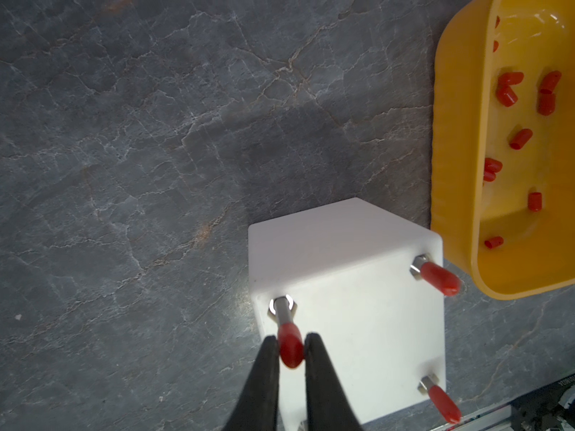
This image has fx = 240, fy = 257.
Relative to where the gripper currently aims, the yellow tray located at (570, 36) lies 26.2 centimeters right and 12.3 centimeters up.
The approach-axis offset between the TCP and the yellow tray located at (570, 36) is 20.6 centimeters.
